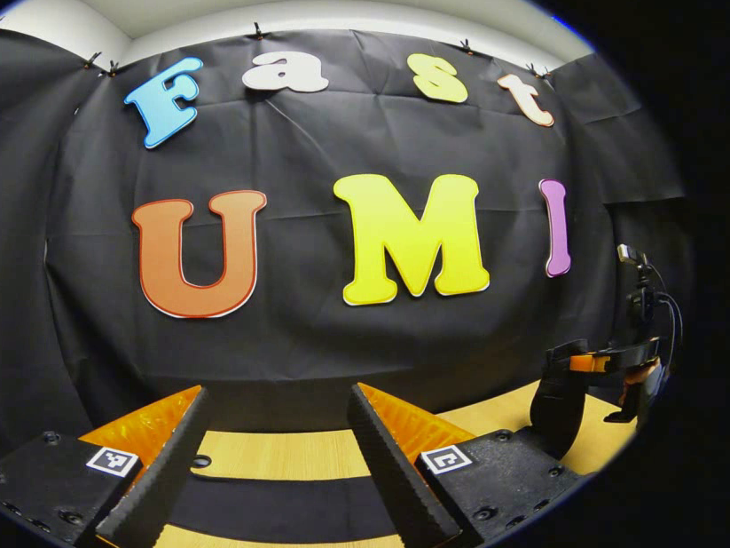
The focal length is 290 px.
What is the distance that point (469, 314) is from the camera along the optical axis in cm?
66.2

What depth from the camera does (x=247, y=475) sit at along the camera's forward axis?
40.5cm

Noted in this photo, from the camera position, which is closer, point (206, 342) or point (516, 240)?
point (206, 342)

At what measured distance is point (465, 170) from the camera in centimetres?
67.5

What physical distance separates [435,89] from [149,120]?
82.8 cm

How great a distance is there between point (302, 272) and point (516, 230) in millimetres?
585

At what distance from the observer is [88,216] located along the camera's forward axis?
0.435m

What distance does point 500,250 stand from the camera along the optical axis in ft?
2.247

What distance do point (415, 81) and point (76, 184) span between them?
100.8 cm

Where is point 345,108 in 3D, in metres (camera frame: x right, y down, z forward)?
(-0.017, -0.472, 0.611)

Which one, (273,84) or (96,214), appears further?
(273,84)

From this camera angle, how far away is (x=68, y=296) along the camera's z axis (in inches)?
16.15

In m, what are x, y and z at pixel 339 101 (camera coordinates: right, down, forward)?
(-0.030, -0.501, 0.610)

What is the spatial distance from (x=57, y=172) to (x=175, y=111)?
0.405m

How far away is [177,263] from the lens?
0.510 metres

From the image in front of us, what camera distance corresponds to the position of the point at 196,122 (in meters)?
0.534

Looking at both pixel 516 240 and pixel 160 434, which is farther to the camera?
pixel 516 240

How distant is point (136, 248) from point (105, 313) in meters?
0.202

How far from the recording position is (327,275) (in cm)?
58.1

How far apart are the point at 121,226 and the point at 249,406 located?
0.580 meters

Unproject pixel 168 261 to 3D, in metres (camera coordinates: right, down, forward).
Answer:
(-0.417, -0.033, 0.504)
